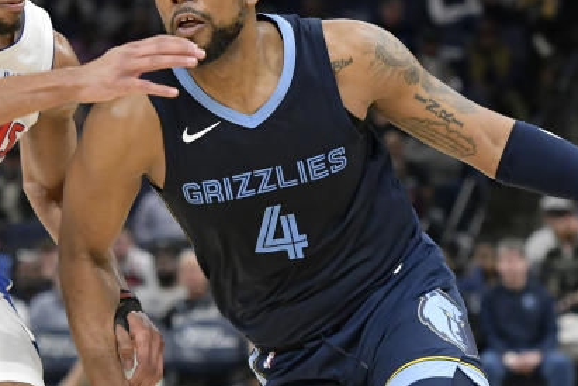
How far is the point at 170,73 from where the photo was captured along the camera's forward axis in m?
3.91

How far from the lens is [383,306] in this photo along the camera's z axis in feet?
12.6

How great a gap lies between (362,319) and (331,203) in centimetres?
30

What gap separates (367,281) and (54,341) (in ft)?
26.4

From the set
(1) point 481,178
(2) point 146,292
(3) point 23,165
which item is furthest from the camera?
(1) point 481,178

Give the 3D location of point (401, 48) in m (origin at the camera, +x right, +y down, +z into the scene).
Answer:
(0.29, -0.37, 4.00)

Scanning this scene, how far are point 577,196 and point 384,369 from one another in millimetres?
661

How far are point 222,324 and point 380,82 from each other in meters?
7.83

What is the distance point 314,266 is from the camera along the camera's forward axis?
3.88 metres

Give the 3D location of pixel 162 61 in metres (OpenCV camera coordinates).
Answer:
(-0.28, -0.29, 3.42)

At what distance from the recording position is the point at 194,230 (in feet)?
12.8

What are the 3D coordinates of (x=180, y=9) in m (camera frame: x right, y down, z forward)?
(-0.26, -0.45, 3.80)

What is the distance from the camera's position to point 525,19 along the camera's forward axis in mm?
16928

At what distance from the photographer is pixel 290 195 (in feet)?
12.5

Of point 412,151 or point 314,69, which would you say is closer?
point 314,69

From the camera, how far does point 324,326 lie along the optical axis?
12.7ft

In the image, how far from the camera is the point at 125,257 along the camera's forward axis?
1280cm

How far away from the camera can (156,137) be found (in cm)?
379

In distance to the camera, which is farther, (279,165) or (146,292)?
(146,292)

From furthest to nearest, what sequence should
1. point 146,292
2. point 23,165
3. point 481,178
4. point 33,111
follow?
point 481,178 → point 146,292 → point 23,165 → point 33,111

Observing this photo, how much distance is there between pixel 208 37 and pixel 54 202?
863mm

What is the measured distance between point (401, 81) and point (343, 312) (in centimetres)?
60

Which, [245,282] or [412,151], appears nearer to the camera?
[245,282]
